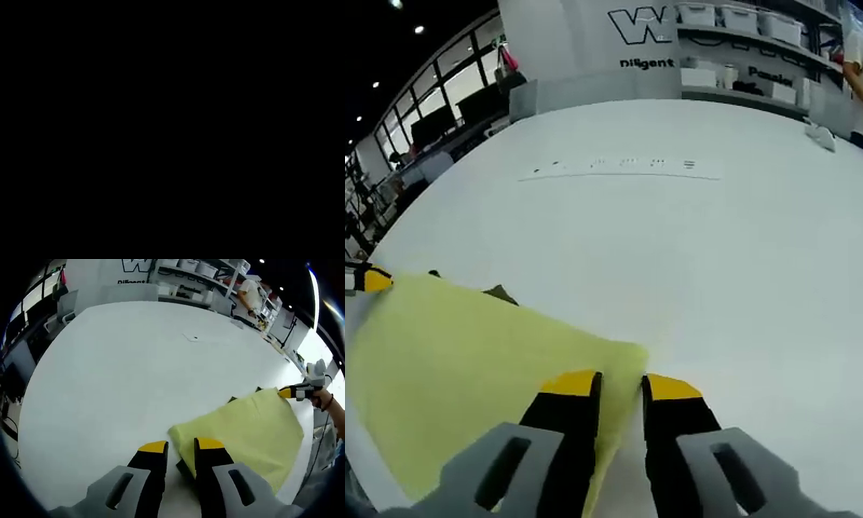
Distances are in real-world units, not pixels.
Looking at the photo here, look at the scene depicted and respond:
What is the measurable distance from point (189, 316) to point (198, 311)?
0.890 feet

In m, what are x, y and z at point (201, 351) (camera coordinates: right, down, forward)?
(0.064, -0.089, 0.266)

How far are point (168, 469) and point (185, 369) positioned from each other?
0.17 m

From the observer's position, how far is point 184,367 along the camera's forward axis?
0.21 meters

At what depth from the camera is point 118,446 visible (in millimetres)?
107

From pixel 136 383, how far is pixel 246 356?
36.8 cm

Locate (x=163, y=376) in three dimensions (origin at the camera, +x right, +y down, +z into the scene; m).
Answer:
(-0.020, -0.021, 0.188)

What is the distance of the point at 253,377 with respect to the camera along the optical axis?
25.8 centimetres

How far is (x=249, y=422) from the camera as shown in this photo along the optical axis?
157 millimetres

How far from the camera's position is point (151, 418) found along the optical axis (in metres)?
0.14

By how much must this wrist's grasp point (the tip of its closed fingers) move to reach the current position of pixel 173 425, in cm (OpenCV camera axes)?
(0.1, -0.4, 1.5)

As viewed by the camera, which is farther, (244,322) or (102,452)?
(244,322)

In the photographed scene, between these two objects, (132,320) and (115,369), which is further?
(132,320)

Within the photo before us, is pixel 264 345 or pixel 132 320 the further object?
pixel 264 345

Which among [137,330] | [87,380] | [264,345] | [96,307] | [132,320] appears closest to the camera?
[87,380]

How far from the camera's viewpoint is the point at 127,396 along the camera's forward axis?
0.15 m

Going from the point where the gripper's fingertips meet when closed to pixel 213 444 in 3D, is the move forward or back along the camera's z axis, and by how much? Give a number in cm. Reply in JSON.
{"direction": "back", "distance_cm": 3.3}

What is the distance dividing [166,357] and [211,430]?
0.520ft

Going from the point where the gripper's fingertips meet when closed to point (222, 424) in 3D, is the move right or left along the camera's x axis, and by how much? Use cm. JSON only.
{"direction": "right", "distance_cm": 7.0}

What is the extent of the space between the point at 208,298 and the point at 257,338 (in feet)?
5.10

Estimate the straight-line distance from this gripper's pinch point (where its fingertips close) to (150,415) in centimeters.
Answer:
3.7

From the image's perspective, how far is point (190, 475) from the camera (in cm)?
10.2

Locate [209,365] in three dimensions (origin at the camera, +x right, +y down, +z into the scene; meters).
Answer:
(0.076, -0.050, 0.238)

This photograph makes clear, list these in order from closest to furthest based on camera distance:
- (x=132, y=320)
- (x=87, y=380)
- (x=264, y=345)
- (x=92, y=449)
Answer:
(x=92, y=449) < (x=87, y=380) < (x=132, y=320) < (x=264, y=345)

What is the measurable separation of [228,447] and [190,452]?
5.4cm

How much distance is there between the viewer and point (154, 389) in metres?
0.17

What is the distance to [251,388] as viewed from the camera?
22.6cm
